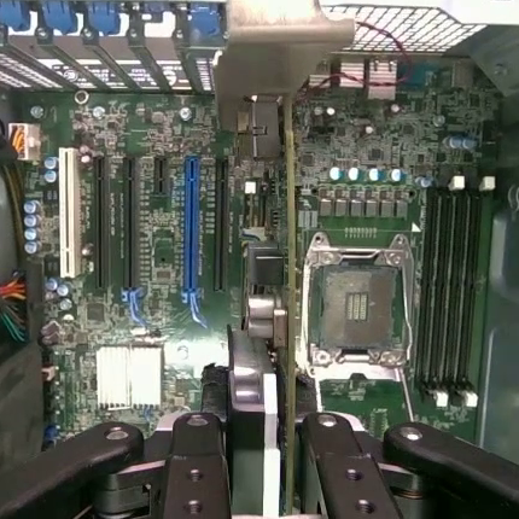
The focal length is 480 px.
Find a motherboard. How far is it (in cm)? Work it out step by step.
Position in the image: (150, 205)
Opposite edges: (27, 249), (487, 252)
Size in the image = √((487 - 27)² + (252 - 249)²) = 460 px
Actual size ≈ 31.5 cm
Depth = focal length × actual size / size in the image = 480 × 31.5 / 460 = 32.9 cm
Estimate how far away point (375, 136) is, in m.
0.319
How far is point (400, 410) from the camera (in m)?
0.336
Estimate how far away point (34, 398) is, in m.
0.304
